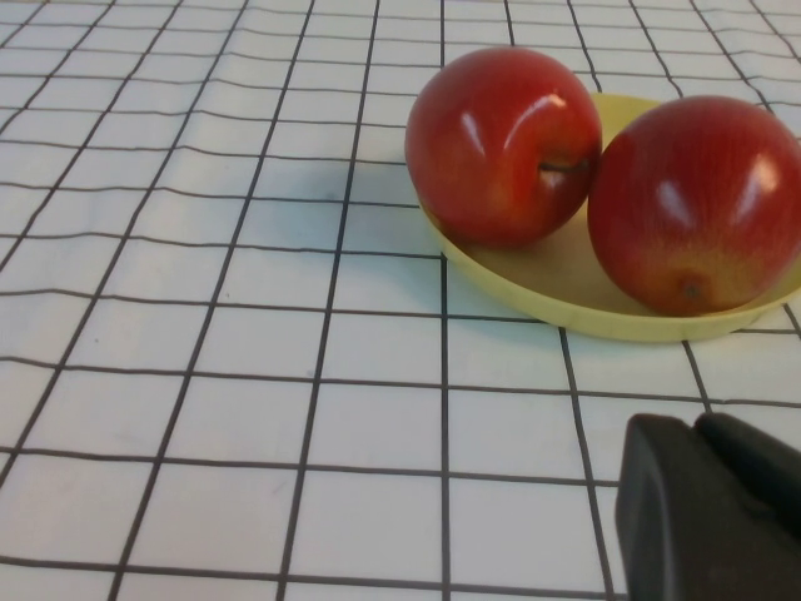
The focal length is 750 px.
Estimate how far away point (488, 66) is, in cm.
30.0
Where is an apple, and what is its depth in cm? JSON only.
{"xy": [505, 147], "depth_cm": 29.3}
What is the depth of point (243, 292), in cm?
33.0
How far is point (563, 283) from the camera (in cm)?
33.2
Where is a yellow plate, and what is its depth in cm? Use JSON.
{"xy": [555, 282], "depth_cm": 33.3}
